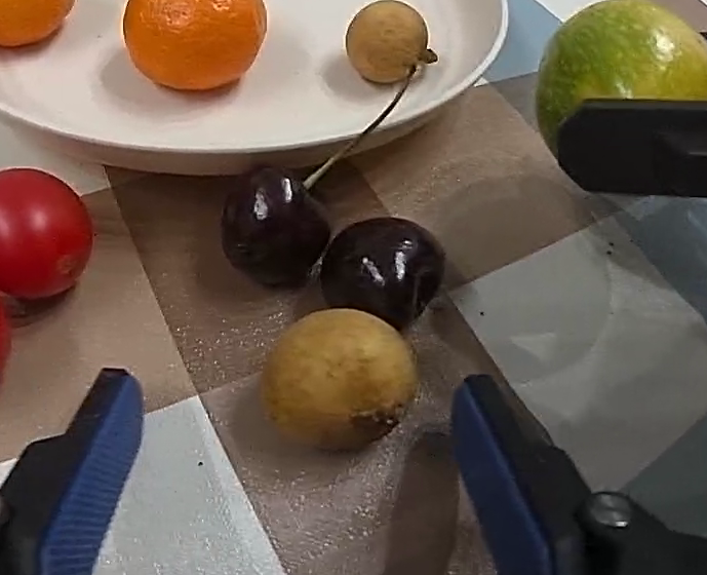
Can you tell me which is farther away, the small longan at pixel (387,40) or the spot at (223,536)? the small longan at pixel (387,40)
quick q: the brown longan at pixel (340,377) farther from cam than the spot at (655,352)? no
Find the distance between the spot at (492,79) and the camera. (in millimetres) about 271 millimetres
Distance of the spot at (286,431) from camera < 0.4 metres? yes
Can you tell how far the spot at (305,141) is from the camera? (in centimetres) about 18.4 centimetres
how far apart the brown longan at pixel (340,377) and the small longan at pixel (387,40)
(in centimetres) about 14.1 centimetres
